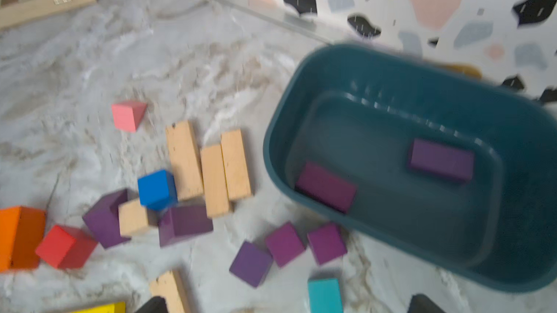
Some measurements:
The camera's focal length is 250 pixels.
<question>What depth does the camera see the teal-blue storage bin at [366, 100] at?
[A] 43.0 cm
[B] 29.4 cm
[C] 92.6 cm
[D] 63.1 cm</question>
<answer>B</answer>
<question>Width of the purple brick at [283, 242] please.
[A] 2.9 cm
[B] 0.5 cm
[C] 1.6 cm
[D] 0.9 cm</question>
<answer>A</answer>
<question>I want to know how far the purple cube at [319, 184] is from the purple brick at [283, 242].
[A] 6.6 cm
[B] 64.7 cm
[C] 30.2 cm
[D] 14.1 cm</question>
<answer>A</answer>
